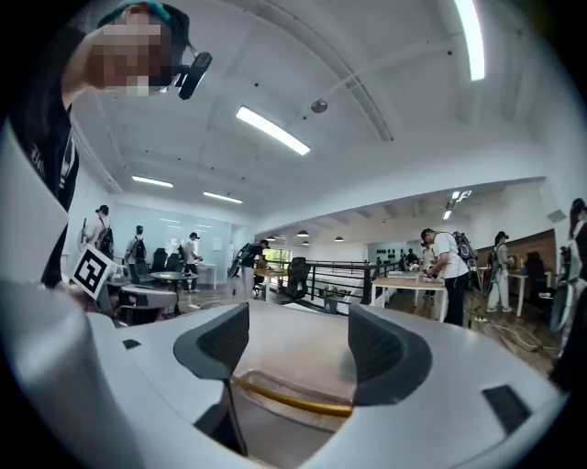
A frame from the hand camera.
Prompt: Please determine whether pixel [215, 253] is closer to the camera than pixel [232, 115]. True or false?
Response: false

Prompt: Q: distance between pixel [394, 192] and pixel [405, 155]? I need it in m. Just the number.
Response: 0.92

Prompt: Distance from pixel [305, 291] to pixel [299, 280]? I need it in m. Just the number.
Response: 0.30

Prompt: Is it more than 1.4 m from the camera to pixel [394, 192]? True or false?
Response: true

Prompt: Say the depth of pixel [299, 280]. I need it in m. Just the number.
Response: 2.94

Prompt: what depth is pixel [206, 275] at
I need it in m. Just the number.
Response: 5.09

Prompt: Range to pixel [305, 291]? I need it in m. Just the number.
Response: 2.94

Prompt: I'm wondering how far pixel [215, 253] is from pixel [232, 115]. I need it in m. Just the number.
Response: 5.40

